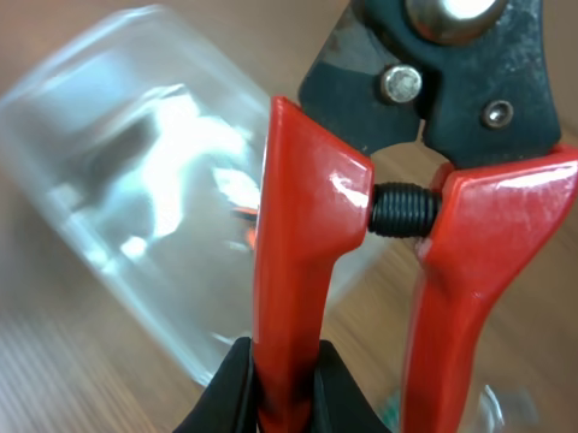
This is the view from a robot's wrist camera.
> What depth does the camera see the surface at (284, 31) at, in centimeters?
48.4
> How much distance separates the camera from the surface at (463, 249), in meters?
0.075
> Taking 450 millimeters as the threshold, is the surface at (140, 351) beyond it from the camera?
Nope
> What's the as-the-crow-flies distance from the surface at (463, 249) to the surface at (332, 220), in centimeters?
2.6
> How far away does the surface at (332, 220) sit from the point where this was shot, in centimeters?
7.2
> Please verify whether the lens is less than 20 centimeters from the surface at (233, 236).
Nope
